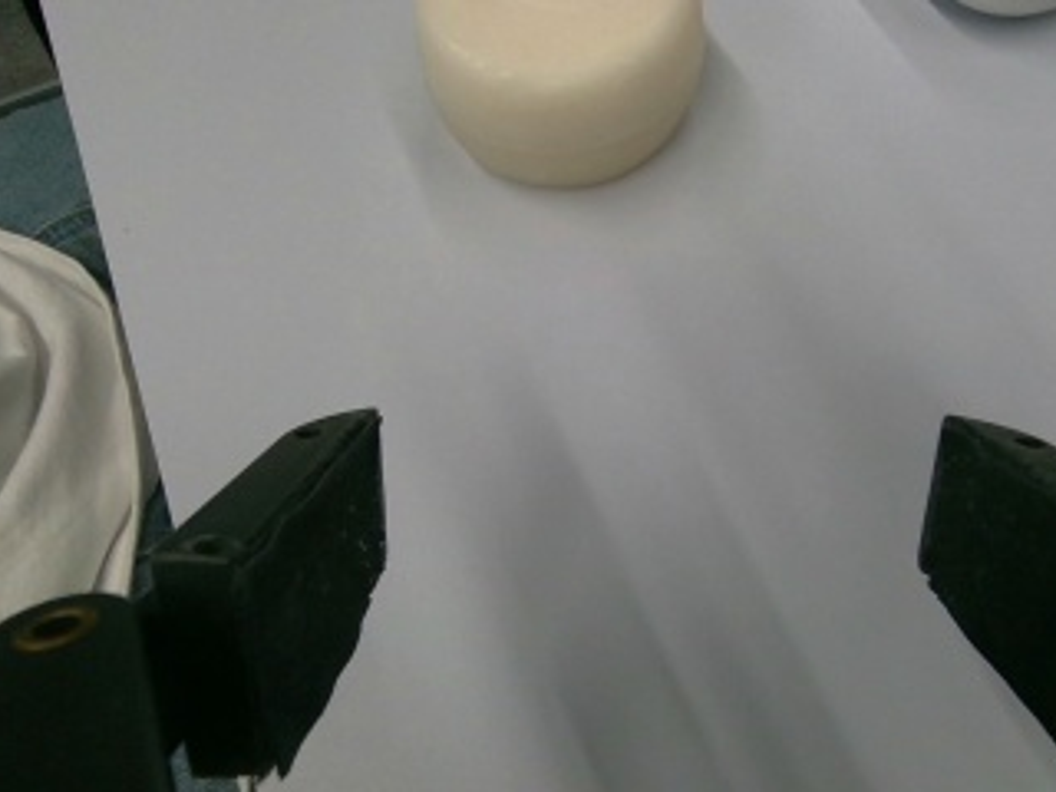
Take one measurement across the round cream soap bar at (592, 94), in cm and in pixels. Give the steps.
Actual size ≈ 6.0 cm
Edge pixels: (433, 94), (694, 94)
Apparent size = 694 − 433 = 261 px
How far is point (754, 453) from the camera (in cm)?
14.6
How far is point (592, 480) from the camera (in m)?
0.147
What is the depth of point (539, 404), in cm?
15.4
